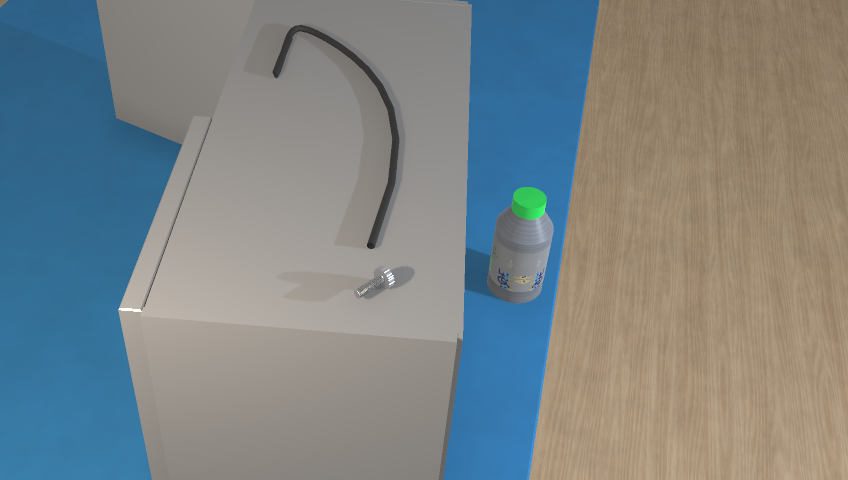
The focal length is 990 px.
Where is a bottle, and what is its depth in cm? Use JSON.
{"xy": [520, 247], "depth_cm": 89.0}
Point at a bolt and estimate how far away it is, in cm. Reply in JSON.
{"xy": [379, 280], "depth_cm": 61.2}
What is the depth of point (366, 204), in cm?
67.9
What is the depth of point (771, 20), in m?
3.116
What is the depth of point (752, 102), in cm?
275.7
